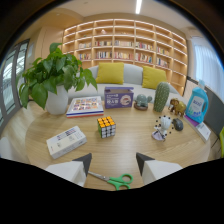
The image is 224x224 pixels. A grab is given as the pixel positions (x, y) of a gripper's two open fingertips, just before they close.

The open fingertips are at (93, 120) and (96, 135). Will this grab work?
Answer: No

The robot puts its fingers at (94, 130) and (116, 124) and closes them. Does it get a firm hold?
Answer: Yes

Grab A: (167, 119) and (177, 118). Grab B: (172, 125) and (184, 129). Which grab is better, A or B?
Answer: B

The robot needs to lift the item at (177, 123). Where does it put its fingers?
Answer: [[171, 121], [184, 127]]

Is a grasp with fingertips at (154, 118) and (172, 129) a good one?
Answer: Yes

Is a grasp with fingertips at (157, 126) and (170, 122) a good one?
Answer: Yes

